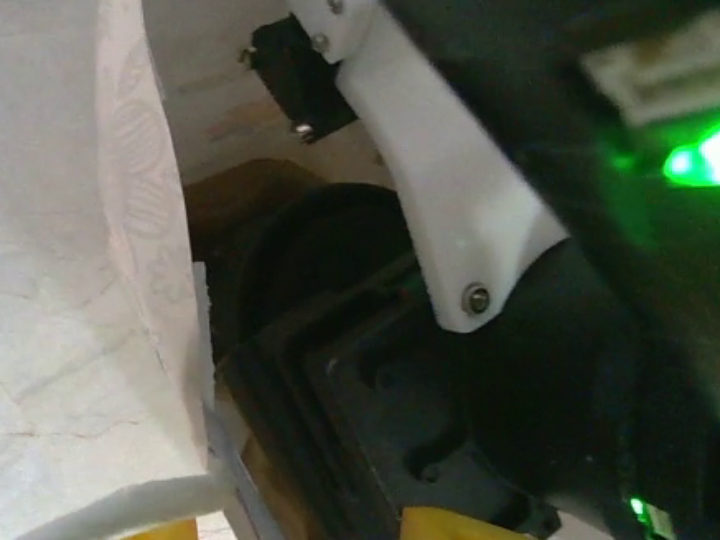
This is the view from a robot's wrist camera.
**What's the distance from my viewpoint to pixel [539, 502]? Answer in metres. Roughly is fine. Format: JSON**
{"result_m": 0.14}

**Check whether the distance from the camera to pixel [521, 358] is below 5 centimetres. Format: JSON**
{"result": false}

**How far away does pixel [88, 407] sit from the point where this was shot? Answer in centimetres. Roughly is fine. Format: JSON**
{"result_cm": 31}

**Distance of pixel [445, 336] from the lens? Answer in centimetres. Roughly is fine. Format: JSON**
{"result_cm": 13}

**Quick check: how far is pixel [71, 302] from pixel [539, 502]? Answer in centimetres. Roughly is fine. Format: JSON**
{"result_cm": 25}

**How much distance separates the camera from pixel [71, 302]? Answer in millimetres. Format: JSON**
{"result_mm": 313}

